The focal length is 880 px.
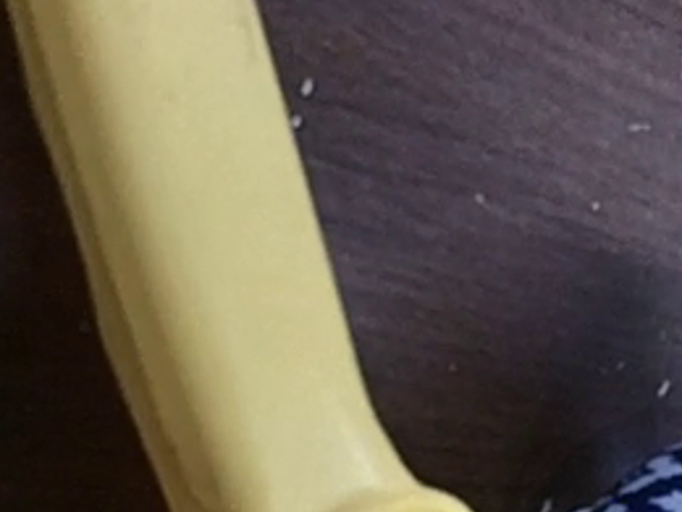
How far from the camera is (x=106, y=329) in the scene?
109mm

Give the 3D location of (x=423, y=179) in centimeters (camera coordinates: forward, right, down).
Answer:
(15.4, 1.4, -1.3)

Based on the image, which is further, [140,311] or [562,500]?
[562,500]

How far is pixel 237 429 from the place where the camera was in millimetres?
89

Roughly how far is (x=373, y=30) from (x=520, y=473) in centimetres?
9.8

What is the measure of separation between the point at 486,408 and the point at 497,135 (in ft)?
0.18

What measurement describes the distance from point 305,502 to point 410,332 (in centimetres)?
6.7

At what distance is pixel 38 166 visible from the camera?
11.1 centimetres

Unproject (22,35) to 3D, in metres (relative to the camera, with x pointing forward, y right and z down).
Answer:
(0.105, -0.040, -0.028)

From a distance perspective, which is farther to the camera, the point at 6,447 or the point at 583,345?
the point at 583,345

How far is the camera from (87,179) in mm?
89

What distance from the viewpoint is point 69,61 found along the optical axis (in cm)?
8.5

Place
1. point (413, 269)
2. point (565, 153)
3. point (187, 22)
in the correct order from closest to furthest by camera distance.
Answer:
point (187, 22) < point (413, 269) < point (565, 153)

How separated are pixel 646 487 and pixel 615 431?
49mm

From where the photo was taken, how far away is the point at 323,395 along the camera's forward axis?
95mm

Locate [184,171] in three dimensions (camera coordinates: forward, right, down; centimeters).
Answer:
(8.8, -1.6, -0.9)

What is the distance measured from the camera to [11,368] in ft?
0.37

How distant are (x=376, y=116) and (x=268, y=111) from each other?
0.05m

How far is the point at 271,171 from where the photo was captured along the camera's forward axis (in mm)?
93

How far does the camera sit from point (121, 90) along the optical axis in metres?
0.09

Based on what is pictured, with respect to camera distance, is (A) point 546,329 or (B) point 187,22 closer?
(B) point 187,22

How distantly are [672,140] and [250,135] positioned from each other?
0.473 ft

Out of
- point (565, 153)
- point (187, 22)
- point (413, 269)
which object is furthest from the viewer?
point (565, 153)
